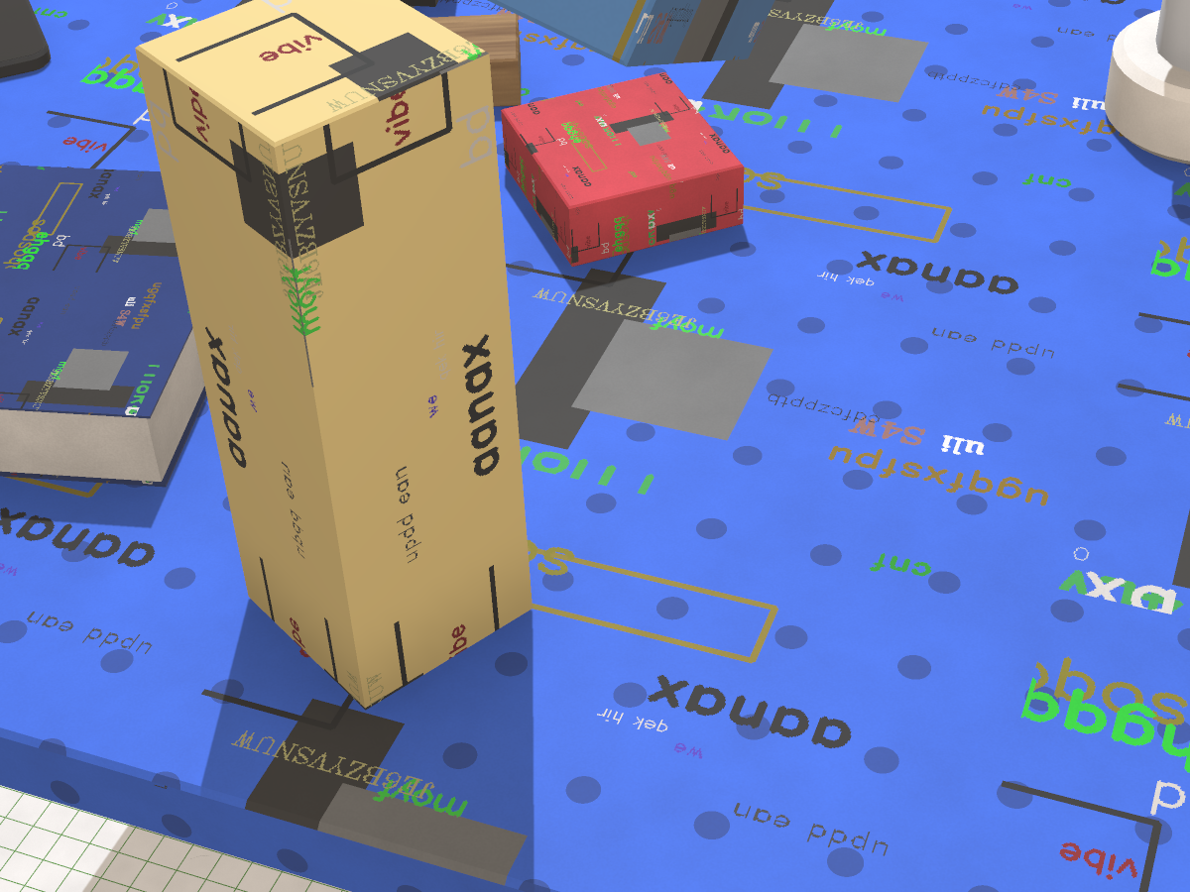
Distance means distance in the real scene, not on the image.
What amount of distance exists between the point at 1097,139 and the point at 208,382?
43.8cm

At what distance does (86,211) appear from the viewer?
0.79 metres

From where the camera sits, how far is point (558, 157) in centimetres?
81.5

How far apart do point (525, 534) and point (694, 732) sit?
0.271 ft

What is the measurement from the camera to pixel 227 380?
23.28 inches

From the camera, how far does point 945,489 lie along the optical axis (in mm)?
697

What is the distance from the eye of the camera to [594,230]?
79.8 centimetres

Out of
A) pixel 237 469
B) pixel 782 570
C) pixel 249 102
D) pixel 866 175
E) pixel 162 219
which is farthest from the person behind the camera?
pixel 866 175

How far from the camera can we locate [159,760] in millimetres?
615

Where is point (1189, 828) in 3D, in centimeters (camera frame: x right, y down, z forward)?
(17.3, 11.1, 58.2)

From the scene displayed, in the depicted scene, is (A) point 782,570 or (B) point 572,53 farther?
(B) point 572,53

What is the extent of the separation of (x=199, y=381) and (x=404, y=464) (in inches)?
7.57

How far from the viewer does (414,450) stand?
0.58 meters

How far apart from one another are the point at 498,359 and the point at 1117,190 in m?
0.36

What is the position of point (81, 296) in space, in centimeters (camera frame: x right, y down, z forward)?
(-19.1, -5.6, 74.6)

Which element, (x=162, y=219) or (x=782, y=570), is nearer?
(x=782, y=570)

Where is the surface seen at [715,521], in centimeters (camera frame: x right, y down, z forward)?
(4.1, 2.6, 68.8)

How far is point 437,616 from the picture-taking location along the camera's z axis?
628mm

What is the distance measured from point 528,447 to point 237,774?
0.565 ft

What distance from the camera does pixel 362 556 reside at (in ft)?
1.94

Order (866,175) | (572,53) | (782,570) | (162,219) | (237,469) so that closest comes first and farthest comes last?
1. (237,469)
2. (782,570)
3. (162,219)
4. (866,175)
5. (572,53)

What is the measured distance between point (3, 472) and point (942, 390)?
343mm

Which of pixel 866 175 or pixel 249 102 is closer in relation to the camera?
pixel 249 102
